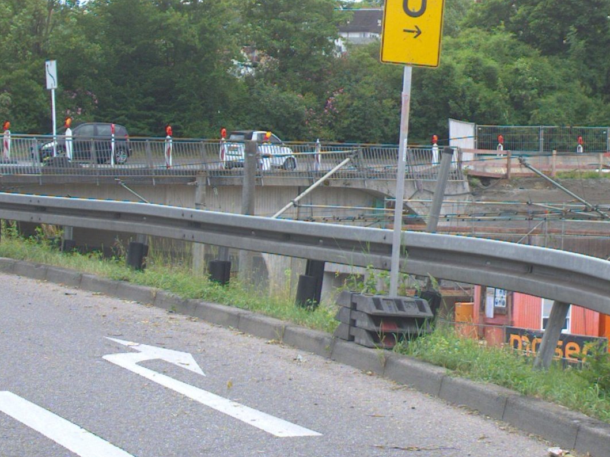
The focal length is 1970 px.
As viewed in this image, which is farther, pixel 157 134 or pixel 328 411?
pixel 157 134

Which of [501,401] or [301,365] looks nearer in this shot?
[501,401]

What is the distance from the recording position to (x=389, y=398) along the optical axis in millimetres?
11582

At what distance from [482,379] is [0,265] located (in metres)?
11.0

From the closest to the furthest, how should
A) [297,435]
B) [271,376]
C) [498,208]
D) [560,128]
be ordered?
[297,435] < [271,376] < [498,208] < [560,128]

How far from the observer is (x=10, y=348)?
46.5 ft

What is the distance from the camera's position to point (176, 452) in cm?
954

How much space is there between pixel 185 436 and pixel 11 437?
2.88 ft

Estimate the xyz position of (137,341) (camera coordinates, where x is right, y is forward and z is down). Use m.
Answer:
(-1.24, 14.61, 0.83)

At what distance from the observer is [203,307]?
16329 millimetres

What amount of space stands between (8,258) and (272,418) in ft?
36.7

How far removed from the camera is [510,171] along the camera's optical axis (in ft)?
246

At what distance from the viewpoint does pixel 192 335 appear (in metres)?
15.0

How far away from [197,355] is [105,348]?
2.70ft

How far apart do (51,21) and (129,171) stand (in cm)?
1904

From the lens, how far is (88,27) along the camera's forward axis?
79438 millimetres

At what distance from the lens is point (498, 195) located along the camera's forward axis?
7096 centimetres

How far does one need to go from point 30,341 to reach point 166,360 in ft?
5.48

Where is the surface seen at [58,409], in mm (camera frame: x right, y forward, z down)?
(-1372, 11016, 1001)

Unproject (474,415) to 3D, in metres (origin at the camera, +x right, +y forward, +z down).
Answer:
(0.94, 10.93, 1.02)

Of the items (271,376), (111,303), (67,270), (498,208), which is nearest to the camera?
(271,376)

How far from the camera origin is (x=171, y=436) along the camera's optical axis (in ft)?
33.1

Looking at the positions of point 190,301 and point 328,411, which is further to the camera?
point 190,301
